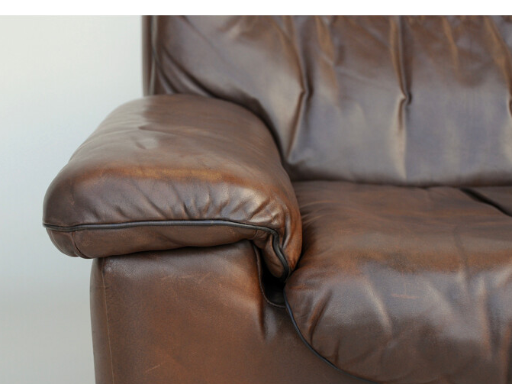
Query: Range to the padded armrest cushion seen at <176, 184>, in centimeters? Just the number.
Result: 105.2
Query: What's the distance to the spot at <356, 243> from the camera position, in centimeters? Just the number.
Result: 110.0
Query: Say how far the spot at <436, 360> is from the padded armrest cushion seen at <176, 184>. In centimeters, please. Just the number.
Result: 32.6
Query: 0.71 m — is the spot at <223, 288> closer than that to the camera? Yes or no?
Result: no
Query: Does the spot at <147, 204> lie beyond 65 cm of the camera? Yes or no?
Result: yes
